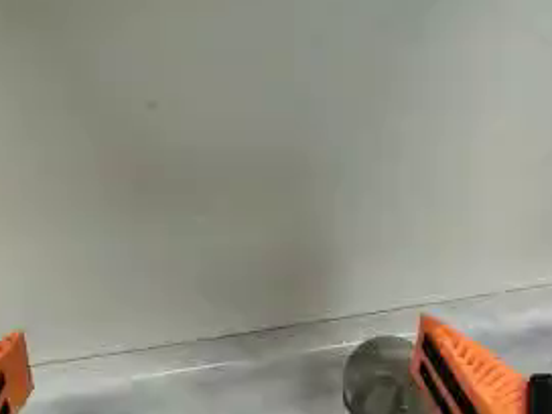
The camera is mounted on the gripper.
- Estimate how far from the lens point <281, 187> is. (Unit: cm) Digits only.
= 30.2
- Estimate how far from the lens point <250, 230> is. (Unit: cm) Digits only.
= 31.8
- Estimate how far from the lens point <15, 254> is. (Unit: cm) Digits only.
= 29.6
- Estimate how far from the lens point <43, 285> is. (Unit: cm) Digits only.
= 31.6
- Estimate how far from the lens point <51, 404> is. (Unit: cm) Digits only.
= 35.7
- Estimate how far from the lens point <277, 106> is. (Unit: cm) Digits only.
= 26.7
